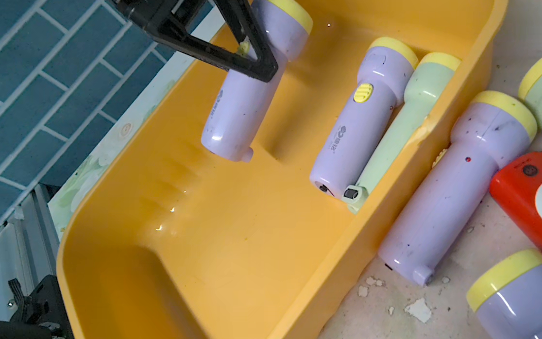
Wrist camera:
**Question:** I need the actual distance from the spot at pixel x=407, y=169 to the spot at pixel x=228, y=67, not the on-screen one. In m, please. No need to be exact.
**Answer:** Approximately 0.15 m

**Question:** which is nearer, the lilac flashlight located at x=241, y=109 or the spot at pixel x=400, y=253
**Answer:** The spot at pixel x=400, y=253

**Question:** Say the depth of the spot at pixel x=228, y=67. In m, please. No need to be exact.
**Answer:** Approximately 0.25 m

